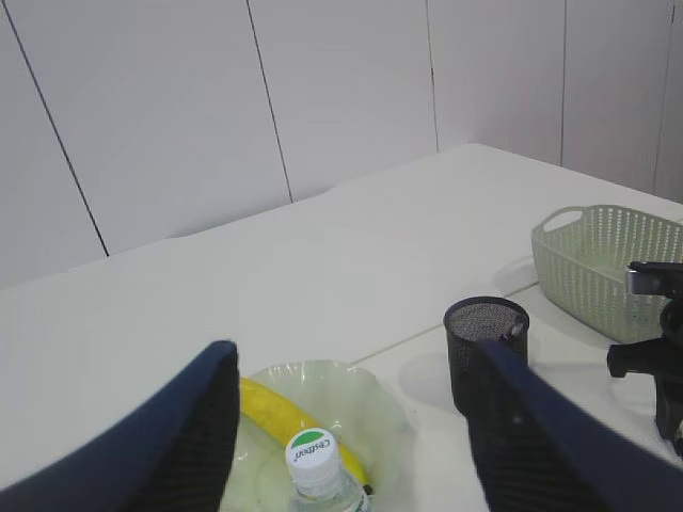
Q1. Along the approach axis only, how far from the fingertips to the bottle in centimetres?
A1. 13.9

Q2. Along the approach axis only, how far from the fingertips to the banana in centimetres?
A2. 33.4

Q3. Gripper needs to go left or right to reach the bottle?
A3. left

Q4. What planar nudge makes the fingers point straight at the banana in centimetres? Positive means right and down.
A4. (-8.0, 27.9)

